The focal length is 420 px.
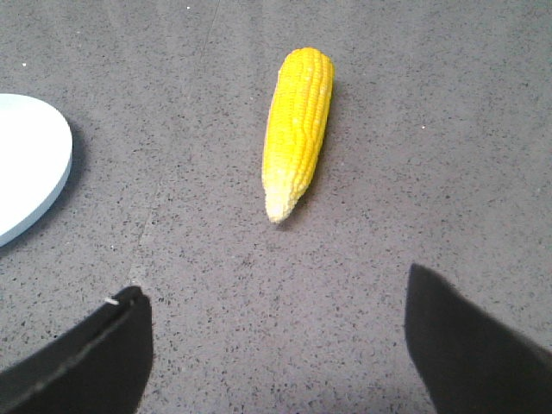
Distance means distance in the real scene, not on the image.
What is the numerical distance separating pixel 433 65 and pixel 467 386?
1.384 ft

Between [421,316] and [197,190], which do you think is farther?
[197,190]

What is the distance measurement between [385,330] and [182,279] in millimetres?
143

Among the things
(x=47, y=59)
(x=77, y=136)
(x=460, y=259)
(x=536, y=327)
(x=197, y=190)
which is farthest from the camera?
(x=47, y=59)

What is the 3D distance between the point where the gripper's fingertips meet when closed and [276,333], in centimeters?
17.2

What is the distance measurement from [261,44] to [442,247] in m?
0.301

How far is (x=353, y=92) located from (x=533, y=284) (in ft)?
0.760

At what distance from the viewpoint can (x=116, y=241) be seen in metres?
0.325

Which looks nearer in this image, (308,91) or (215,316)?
(215,316)

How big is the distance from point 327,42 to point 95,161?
0.279 metres

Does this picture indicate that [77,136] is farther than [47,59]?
No

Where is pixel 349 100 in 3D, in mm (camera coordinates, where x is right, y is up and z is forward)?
(75, 95, 417)

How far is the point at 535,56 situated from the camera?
1.481 feet

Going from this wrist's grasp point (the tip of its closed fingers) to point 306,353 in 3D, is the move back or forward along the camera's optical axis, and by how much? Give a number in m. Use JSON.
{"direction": "forward", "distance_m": 0.154}

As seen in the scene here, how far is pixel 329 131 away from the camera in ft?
1.287

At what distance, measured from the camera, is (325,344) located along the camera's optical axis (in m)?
0.273

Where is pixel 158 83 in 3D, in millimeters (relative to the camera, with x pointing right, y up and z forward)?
(-119, 118, 441)

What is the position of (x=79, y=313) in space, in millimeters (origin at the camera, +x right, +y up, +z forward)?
(-131, -79, 291)

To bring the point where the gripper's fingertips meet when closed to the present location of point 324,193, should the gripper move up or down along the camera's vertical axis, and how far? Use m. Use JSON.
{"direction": "up", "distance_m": 0.035}

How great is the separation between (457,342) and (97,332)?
2.93 inches

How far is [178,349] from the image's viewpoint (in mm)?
274

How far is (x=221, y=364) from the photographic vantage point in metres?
0.268

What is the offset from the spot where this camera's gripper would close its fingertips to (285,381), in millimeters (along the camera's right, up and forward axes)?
(4, -81, 144)

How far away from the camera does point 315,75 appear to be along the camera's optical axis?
0.370 metres

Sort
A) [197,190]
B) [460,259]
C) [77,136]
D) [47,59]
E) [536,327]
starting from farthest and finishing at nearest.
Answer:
[47,59]
[77,136]
[197,190]
[460,259]
[536,327]

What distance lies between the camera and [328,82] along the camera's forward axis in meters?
0.376

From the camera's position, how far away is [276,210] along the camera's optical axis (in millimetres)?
308
